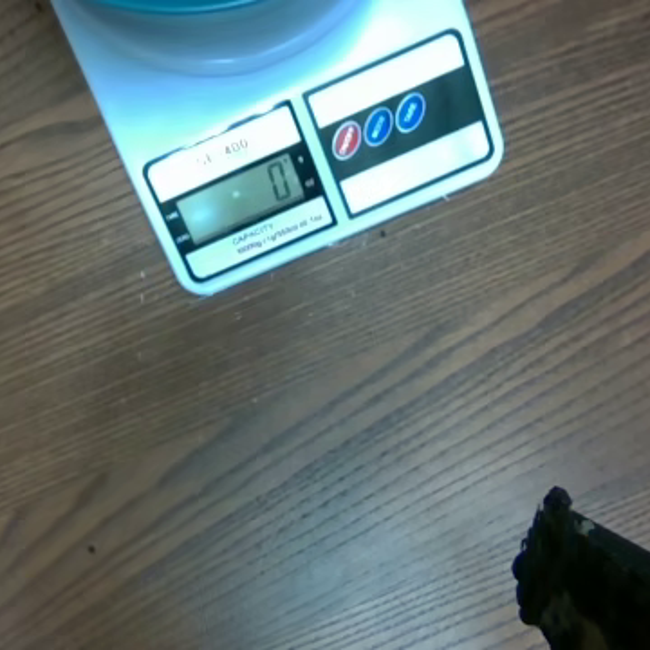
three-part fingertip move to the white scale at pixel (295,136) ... right 0.02 m, then up 0.04 m, then forward 0.18 m
